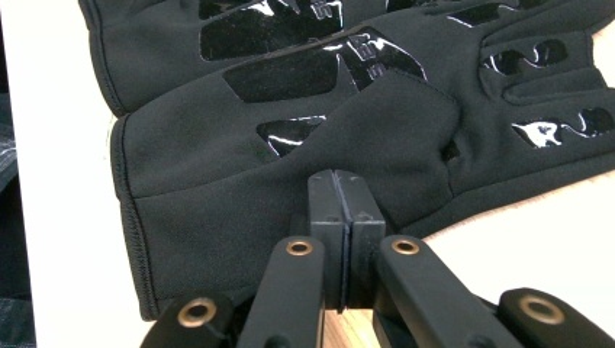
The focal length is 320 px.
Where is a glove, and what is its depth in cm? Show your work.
Position in the image: (448, 102)
Edges: (121, 214), (592, 67)
Apparent size = sqrt((592 - 121)^2 + (214 - 67)^2) = 493 px
Real size ≈ 20.9 cm
Distance = focal length * real size / apparent size = 320 * 20.9 / 493 = 13.6 cm
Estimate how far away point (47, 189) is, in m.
0.151
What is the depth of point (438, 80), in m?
0.138
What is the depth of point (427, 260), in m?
0.064
